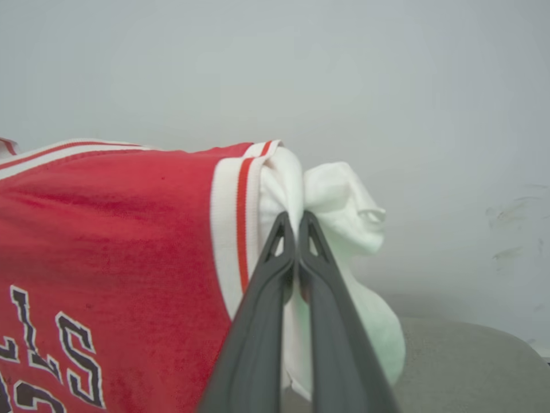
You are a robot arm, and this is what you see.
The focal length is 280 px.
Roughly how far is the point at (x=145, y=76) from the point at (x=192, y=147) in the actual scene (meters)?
I'd say 0.128 m.

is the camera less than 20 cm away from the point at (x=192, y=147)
No

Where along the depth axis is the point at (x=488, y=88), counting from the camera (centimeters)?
37.6 cm, roughly.

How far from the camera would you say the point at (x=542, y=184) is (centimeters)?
Maybe 43.1 cm.

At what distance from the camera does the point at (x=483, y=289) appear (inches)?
Depth: 22.1 in.

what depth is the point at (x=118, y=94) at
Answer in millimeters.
It's roughly 464 mm from the lens.

